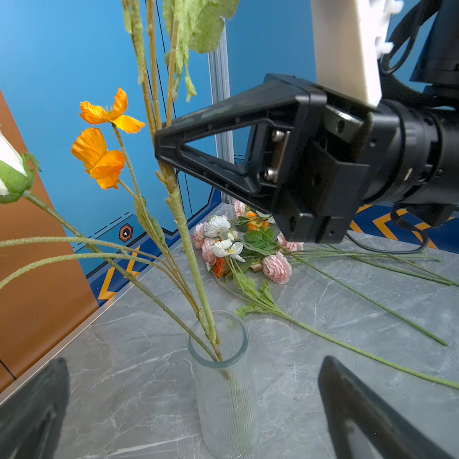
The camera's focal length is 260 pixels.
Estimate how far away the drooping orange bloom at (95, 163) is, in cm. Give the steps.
Actual size ~ 3.1 cm
Edge pixels: (87, 172), (109, 150)
Apparent size = sqrt((109 - 87)**2 + (172 - 150)**2) = 31 px
Depth = focal length * actual size / apparent size = 260 * 3.1 / 31 = 26.0 cm
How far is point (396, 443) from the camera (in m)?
0.063
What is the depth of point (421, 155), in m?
0.142
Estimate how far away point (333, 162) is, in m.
0.122
